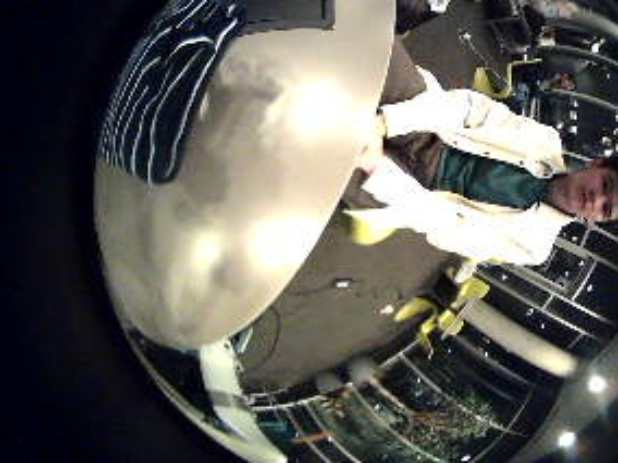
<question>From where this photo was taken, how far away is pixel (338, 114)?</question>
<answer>14.8 cm</answer>
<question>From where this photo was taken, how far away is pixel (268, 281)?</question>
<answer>23.1 cm</answer>
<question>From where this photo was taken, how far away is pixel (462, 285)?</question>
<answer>179.3 cm</answer>
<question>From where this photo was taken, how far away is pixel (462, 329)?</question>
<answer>269.1 cm</answer>
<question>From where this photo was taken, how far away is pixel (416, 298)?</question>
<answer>202.6 cm</answer>
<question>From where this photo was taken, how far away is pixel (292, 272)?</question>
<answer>23.2 cm</answer>
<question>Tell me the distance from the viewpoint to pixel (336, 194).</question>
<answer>19.5 cm</answer>
